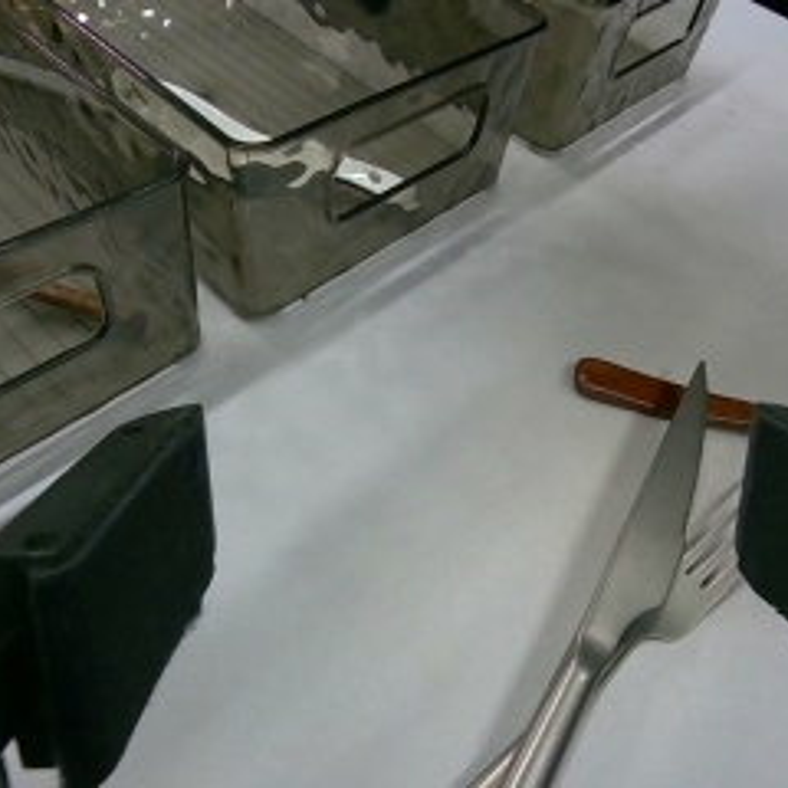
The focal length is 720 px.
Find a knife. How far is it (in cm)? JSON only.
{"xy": [638, 569], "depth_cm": 21.5}
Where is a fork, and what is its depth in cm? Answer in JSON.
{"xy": [707, 572], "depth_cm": 23.2}
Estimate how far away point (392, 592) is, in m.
0.212
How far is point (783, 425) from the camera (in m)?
0.084
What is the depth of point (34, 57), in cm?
25.2
